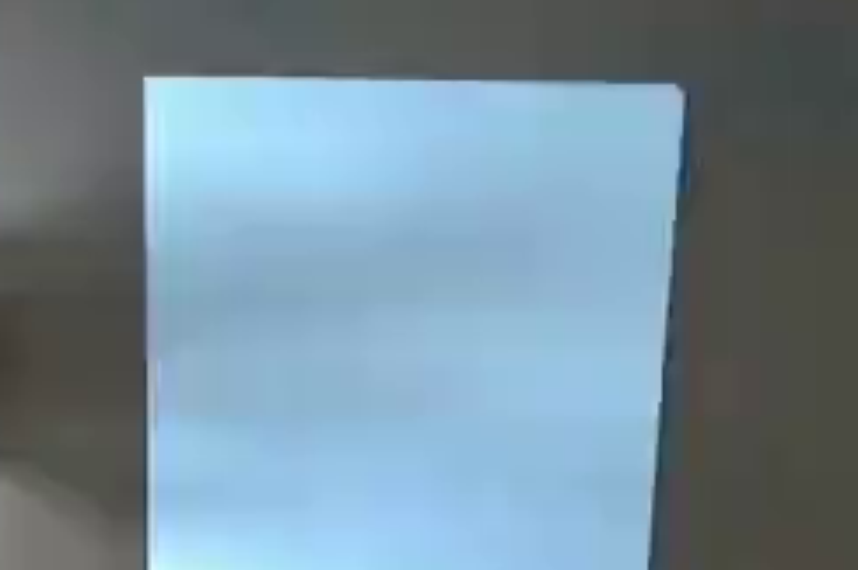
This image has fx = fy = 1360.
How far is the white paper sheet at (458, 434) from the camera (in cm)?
56.4
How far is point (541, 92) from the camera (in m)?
0.533
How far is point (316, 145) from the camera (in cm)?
53.7
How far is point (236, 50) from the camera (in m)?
0.530
